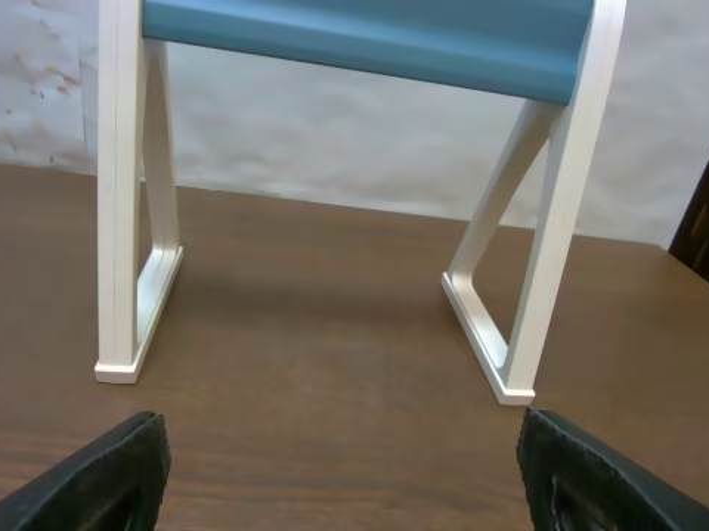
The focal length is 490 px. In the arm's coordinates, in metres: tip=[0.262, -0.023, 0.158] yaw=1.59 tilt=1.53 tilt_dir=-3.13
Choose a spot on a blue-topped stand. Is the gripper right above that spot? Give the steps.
Blue-topped stand: pixel (362, 36)
Spot straight below the gripper: below the image
Error right in the image ~ -0.003 m
Error up in the image ~ 0.240 m
Image right, in the arm's axes = (cos(yaw), sin(yaw)) = (cos(1.59), sin(1.59)) = (-0.019, 1.000)
Image up, in the arm's axes = (-sin(yaw), cos(yaw)) = (-1.000, -0.019)
Move = error right * image right + error up * image up = -0.003 * (-0.019, 1.000) + 0.240 * (-1.000, -0.019) = (-0.240, -0.008) m
Target = tip + move = (0.262, -0.023) + (-0.240, -0.008) = (0.022, -0.031) m
Length of the move = sqrt((-0.240)**2 + (-0.008)**2) = 0.240 m
Lined up (within 0.02 m)? 0.240 >= 0.02, so no
